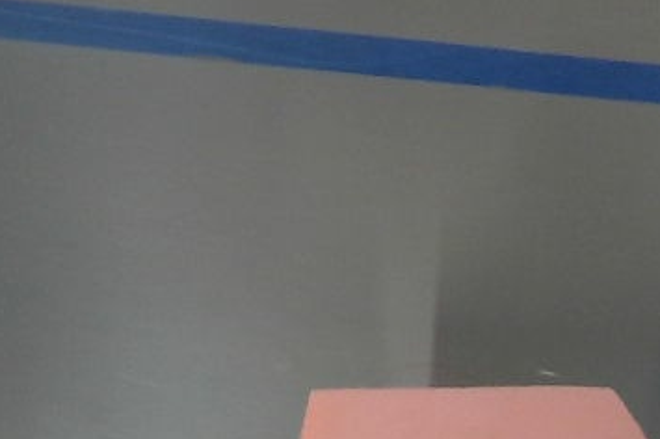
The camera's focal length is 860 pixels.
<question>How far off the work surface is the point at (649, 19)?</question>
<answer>0.0 cm</answer>
